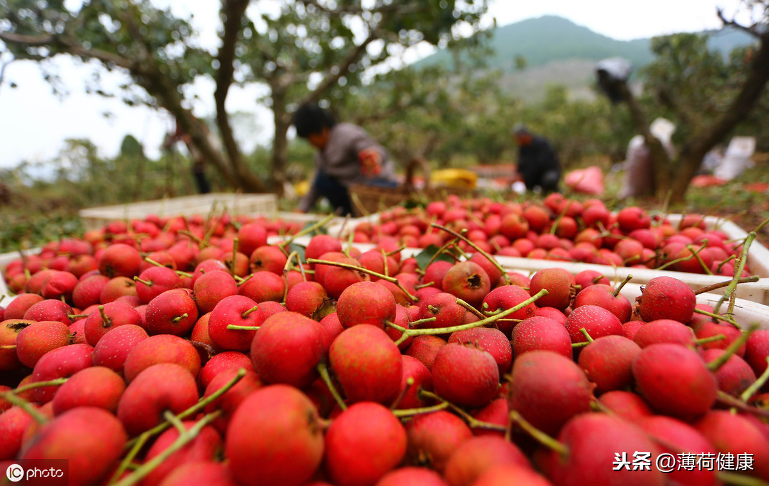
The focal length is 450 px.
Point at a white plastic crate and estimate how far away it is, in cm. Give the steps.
Position in the image: (181, 208)
Edges: (80, 215), (277, 200)
Size in the image = √((277 − 80)² + (215 − 200)²) = 198 px
Real size ≈ 58.3 cm
Depth = focal length × real size ÷ size in the image = 450 × 58.3 ÷ 198 = 132.5 cm
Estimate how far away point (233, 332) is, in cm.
44.2
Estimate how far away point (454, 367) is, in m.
0.402
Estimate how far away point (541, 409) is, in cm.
36.3
